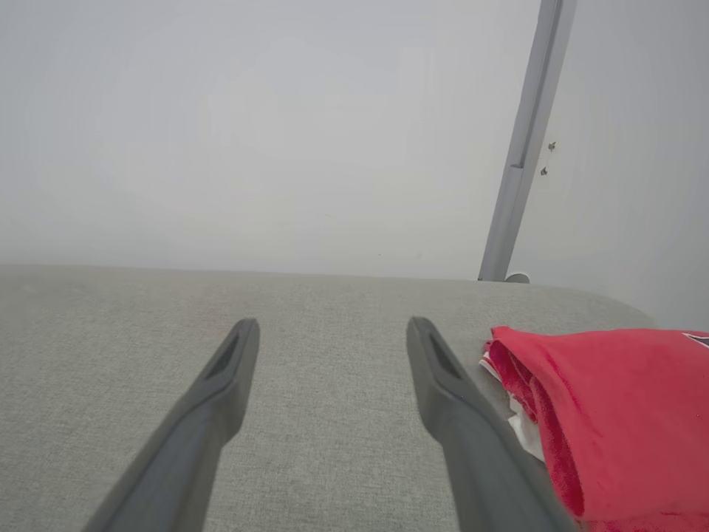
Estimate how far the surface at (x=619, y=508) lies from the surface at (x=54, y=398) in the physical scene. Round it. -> Approx. 14 inches.
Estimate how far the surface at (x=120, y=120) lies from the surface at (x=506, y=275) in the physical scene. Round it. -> Approx. 27 inches.
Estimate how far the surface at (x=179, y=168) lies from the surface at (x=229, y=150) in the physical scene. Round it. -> Approx. 3 inches.
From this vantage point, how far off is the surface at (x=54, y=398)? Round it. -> Approx. 10 inches.
